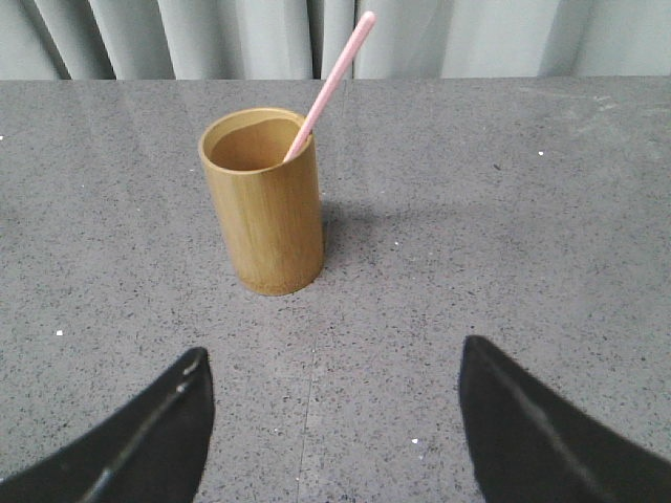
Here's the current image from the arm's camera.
* **nearest to cam (the spot at (544, 36)|the spot at (260, 253)):** the spot at (260, 253)
* **nearest to cam (the spot at (181, 488)|the spot at (358, 43)):** the spot at (181, 488)
* **nearest to cam (the spot at (399, 444)|the spot at (85, 472)):** the spot at (85, 472)
* **the spot at (134, 230) depth from viewpoint:** 0.493 metres
* **real distance the spot at (134, 230) to the spot at (358, 43):** 0.294 metres
